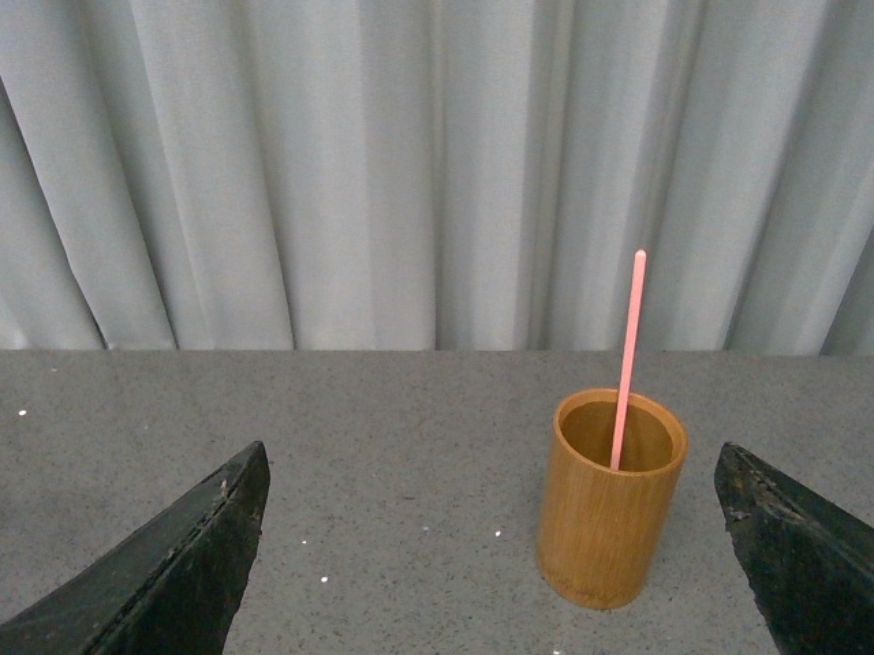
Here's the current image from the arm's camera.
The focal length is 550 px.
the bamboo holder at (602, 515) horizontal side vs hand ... Right
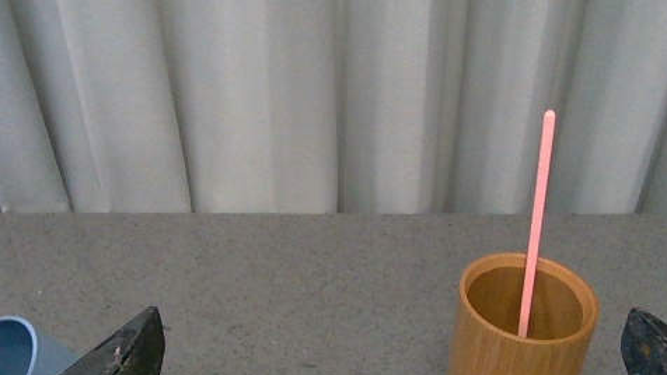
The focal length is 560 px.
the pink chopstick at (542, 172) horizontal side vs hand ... Right
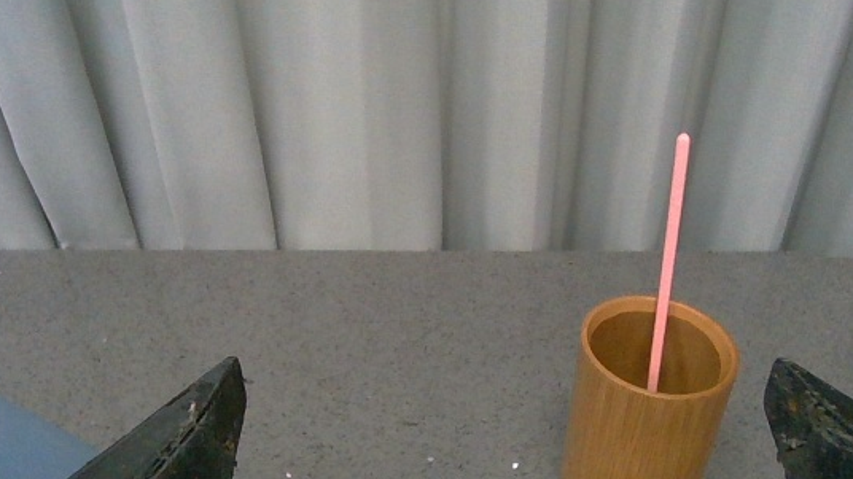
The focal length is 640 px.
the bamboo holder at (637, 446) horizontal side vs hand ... Right
